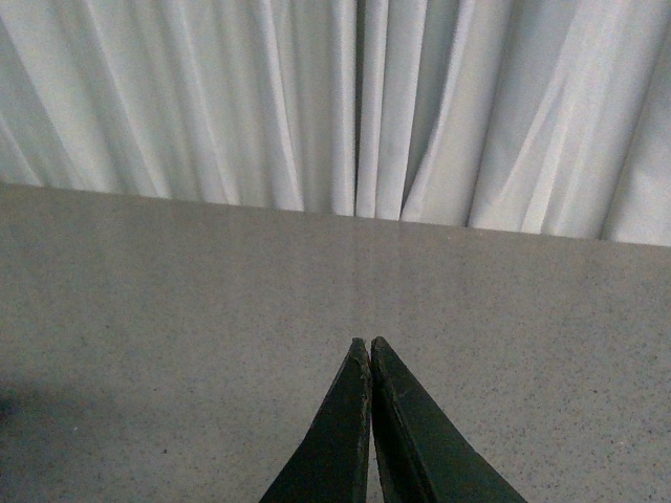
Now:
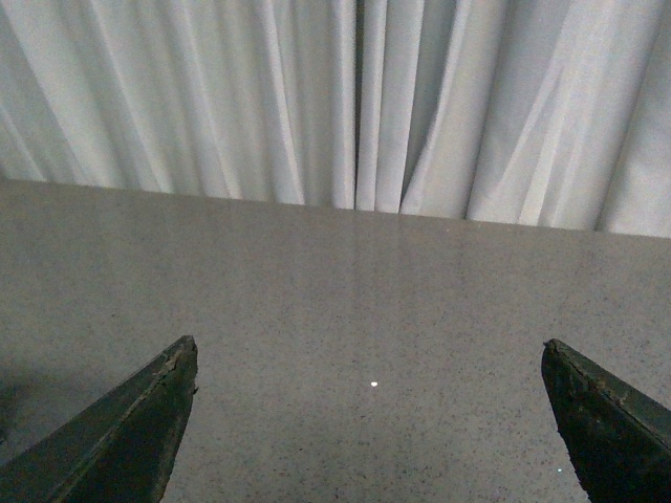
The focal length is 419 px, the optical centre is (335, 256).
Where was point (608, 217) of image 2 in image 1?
[613, 225]
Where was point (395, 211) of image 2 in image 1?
[396, 218]
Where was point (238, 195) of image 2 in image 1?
[236, 201]
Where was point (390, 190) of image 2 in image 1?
[391, 196]
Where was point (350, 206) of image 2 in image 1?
[350, 213]
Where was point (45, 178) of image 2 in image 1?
[41, 183]
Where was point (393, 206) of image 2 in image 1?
[394, 213]
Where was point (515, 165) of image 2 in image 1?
[518, 173]
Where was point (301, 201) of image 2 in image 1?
[300, 207]
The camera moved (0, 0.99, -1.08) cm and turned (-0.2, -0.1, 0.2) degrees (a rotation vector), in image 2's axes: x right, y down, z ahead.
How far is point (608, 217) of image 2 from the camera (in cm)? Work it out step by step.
Same point in image 1: (613, 225)
Lens distortion: small
Corrected for the turn = (613, 225) rotated by (0.2, 0.1, -0.2) degrees = (614, 223)
Disparity in x = 614 - 608 = 6 px, too small to triangulate
Depth by eye ~ 60.0 cm
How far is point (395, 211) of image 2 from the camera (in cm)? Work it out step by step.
Same point in image 1: (396, 218)
Lens distortion: small
Corrected for the turn = (396, 218) rotated by (0.2, 0.1, -0.2) degrees = (397, 216)
Disparity in y = 216 - 211 = 5 px, too small to triangulate
Depth by eye ~ 67.5 cm
